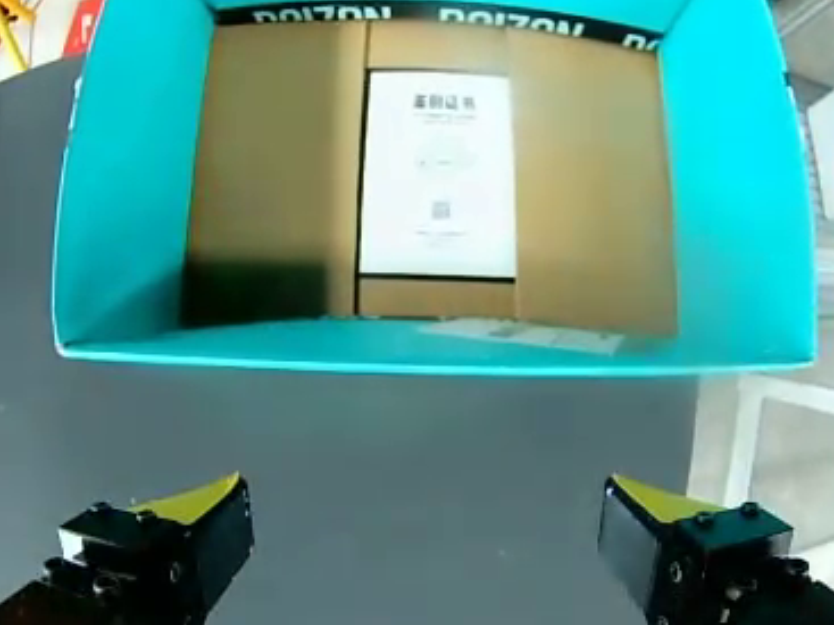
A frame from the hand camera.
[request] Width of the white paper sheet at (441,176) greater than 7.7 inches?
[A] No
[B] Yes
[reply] A
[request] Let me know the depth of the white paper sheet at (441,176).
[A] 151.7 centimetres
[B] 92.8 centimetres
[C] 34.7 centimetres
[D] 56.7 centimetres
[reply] C
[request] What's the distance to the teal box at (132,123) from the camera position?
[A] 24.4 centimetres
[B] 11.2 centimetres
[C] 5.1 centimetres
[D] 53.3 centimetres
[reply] A
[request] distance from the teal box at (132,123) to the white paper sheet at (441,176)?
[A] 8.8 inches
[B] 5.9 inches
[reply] A
